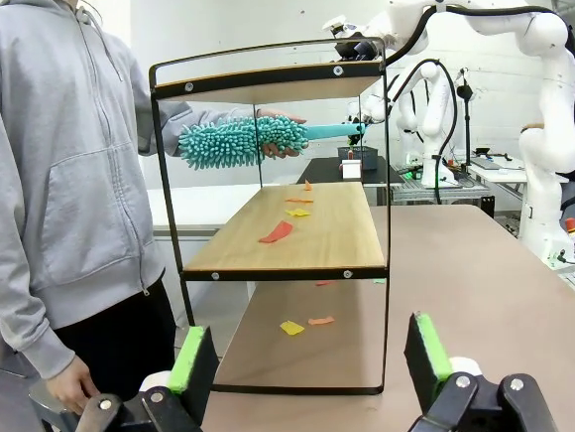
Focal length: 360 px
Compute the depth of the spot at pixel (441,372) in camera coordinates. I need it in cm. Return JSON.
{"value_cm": 9.5}
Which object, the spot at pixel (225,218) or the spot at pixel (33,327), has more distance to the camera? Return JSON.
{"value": "spot at pixel (225,218)"}
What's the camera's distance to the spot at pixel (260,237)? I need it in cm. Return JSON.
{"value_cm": 41.5}
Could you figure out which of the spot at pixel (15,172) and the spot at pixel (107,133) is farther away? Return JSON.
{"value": "spot at pixel (107,133)"}
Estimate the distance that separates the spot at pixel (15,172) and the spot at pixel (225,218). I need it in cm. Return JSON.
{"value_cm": 74.4}
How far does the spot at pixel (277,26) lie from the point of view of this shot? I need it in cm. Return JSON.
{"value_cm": 323.1}
